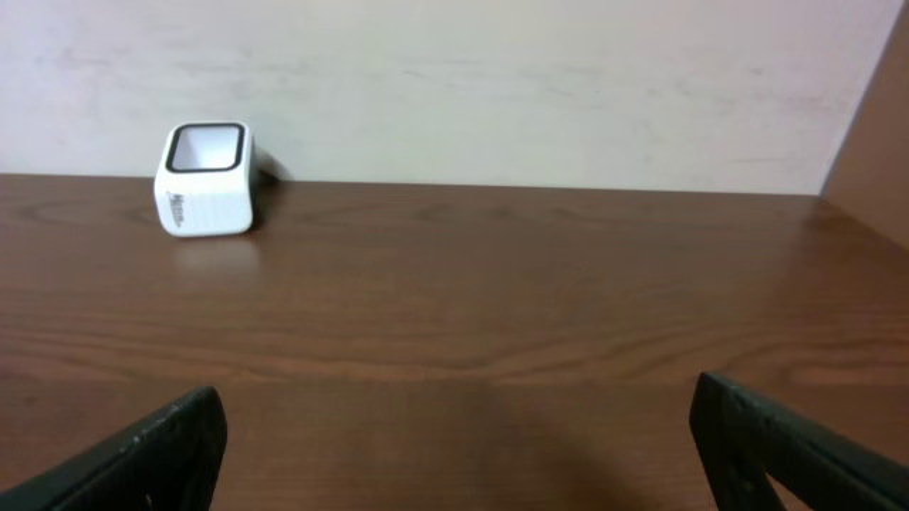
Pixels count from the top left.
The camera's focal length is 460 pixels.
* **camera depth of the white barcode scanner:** 45.1 cm
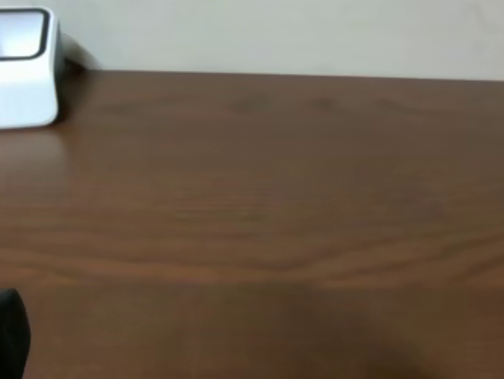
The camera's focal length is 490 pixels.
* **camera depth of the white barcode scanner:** 45.2 cm
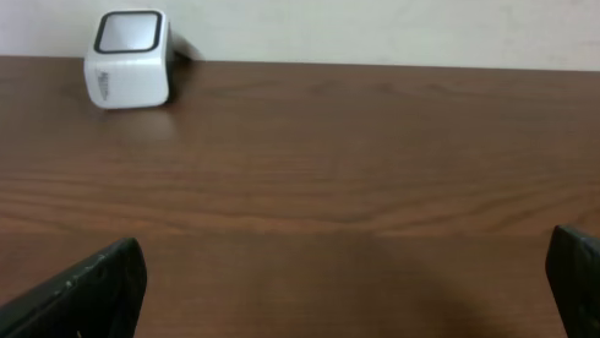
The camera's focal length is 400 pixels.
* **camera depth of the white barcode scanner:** 45.2 cm
